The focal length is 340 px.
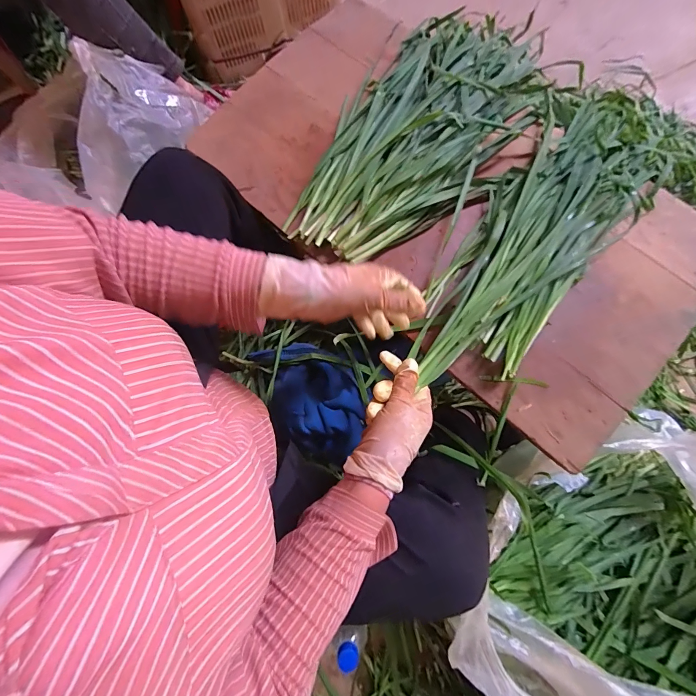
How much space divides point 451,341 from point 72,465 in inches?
14.05

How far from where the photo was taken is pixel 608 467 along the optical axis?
63.3cm

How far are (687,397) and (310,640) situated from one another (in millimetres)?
995

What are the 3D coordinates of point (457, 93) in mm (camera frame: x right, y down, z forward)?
(162, -378, 499)

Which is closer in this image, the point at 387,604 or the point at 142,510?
the point at 142,510

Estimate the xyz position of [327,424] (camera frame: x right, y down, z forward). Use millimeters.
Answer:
(-31, 114, 506)

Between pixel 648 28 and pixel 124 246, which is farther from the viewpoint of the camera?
pixel 648 28

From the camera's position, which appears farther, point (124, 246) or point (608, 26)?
point (608, 26)

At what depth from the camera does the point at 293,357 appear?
0.571 m

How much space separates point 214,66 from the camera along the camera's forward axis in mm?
965

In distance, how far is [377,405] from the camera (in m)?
0.365

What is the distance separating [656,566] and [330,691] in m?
0.647

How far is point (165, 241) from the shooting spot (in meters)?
0.300

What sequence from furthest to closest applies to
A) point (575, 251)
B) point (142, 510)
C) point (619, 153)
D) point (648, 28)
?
point (648, 28), point (619, 153), point (575, 251), point (142, 510)

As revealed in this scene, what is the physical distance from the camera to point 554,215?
456mm

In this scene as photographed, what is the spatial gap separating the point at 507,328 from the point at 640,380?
0.627 ft

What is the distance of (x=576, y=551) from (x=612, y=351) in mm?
340

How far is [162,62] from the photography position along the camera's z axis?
0.790m

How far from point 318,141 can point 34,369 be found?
1.764 feet

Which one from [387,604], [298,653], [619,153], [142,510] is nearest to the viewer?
[142,510]

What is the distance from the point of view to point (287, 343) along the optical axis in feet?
2.024

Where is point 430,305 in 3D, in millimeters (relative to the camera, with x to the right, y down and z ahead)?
(120, -63, 495)

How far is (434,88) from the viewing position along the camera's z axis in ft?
1.668
